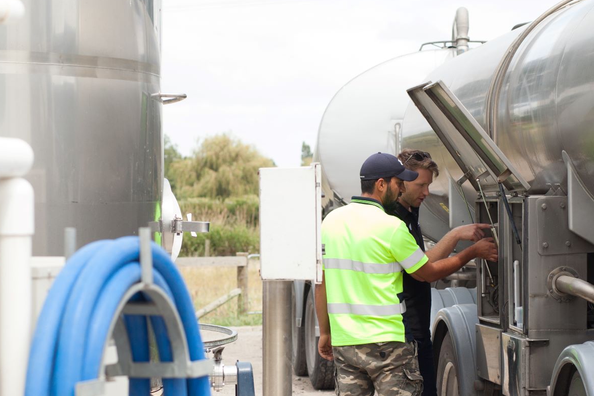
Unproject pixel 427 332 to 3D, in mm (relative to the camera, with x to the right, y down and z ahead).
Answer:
(782, 808, 6262)

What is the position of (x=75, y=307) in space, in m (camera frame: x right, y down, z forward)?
(-0.45, 0.22, 2.14)

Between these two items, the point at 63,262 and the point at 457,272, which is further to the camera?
the point at 457,272

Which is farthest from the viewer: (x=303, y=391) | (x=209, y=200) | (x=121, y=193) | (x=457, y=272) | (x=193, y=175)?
(x=193, y=175)

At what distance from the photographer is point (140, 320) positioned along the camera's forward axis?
2561 millimetres

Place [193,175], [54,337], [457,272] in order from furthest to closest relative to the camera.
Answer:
[193,175], [457,272], [54,337]

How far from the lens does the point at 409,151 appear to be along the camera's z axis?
640 centimetres

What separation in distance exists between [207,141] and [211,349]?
42583mm

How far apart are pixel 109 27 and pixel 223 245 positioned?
24.8m

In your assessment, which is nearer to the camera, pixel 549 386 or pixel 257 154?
pixel 549 386

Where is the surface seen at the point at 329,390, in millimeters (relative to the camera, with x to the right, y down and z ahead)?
(333, 1955, 10619)

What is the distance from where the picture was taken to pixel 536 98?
506 cm

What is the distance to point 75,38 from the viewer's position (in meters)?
4.61

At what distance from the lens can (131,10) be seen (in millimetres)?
4923

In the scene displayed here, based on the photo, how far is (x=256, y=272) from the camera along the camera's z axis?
2029 cm

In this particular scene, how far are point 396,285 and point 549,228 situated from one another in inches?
37.1

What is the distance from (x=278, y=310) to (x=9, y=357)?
2525 mm

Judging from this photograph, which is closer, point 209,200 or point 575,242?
point 575,242

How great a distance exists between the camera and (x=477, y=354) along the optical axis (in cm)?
595

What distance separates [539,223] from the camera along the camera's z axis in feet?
16.3

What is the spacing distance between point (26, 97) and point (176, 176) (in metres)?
43.0

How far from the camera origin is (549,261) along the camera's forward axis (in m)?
4.99

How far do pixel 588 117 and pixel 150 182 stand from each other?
2114mm
